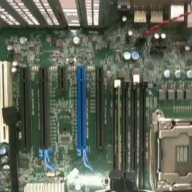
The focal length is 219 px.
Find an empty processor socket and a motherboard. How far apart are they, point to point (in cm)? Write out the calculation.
Empty processor socket: pixel (182, 155), depth ≈ 25.3 cm
Motherboard: pixel (68, 51), depth ≈ 24.4 cm
Offset across the image ≈ 17.6 cm
Depth offset = 25.3 - 24.4 = 0.9 cm
Distance = √(offset across the image² + depth offset²) = √(17.6² + 0.9²) = 17.6 cm
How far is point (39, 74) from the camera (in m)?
0.240
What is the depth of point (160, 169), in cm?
25.2
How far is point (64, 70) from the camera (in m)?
0.237
